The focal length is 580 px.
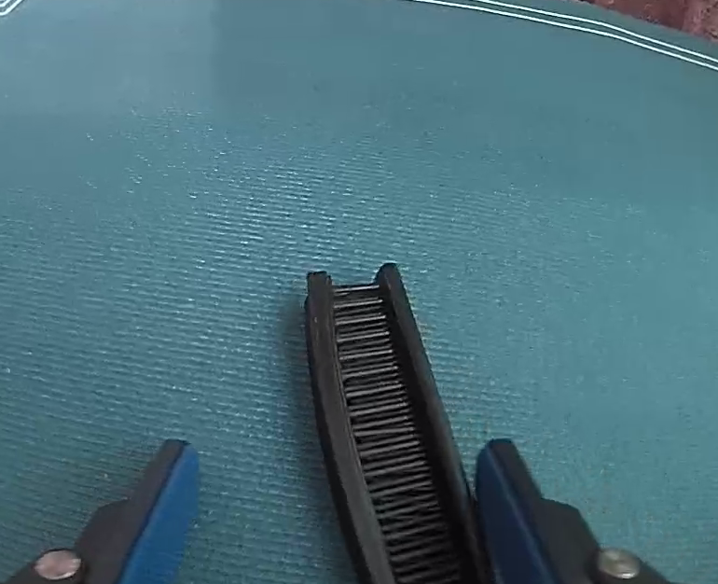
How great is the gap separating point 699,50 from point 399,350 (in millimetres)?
354

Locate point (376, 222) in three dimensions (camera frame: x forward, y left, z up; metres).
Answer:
(0.183, -0.006, 0.022)

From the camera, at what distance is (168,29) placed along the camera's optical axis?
25.8cm

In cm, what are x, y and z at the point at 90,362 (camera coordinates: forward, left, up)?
(14.1, 7.2, -1.9)

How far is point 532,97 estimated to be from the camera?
0.246 meters

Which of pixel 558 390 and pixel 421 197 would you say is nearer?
pixel 558 390

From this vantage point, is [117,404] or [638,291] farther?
[638,291]

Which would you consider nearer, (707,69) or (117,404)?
(117,404)

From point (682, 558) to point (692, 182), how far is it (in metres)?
0.169

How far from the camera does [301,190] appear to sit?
18.9 centimetres

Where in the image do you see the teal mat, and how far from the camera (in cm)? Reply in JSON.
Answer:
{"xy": [68, 274], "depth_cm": 15.8}

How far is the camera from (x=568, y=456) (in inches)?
5.44

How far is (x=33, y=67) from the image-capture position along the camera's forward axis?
0.763ft

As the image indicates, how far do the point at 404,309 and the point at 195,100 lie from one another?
0.440ft

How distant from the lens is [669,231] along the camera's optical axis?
0.199m

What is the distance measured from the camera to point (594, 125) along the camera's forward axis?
23.8cm

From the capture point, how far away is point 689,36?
1.126 ft

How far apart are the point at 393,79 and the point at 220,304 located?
0.138 m
